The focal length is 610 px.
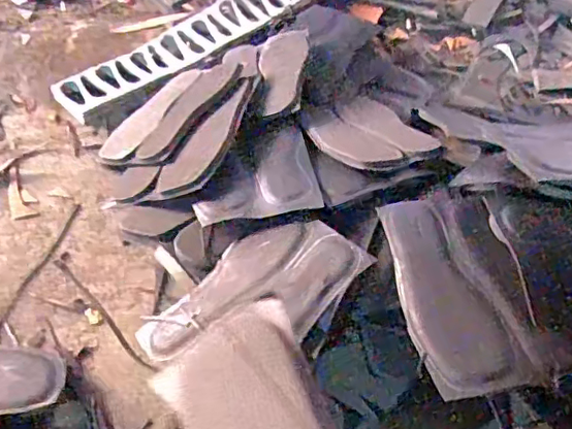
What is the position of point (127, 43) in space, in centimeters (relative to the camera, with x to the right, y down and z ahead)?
(-30.1, -32.4, 115.7)

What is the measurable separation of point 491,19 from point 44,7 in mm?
903

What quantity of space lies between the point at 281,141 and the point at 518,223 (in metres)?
0.35

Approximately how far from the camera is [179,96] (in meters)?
0.97

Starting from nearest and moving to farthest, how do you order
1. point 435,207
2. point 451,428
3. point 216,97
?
point 451,428
point 435,207
point 216,97

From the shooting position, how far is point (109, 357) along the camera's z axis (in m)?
0.73

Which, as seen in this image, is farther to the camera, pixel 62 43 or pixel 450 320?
pixel 62 43

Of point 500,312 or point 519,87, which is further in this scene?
point 519,87

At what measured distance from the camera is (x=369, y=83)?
39.92 inches

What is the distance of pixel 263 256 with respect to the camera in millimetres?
754

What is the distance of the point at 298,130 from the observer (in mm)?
898

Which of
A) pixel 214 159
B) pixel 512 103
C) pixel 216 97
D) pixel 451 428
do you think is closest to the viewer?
pixel 451 428

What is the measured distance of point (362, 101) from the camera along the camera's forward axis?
974mm

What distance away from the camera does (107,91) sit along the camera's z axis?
3.371ft

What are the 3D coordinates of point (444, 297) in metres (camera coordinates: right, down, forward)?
(0.181, 0.095, 0.695)

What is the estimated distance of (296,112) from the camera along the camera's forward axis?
36.65 inches

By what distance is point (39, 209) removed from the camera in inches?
34.73

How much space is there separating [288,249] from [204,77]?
38.4cm

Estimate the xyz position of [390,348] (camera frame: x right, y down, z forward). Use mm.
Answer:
(119, 152, 693)

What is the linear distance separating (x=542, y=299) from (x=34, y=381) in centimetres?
57.4

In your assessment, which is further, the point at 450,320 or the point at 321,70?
the point at 321,70

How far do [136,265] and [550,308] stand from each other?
522 millimetres

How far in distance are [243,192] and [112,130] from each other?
30.0 centimetres
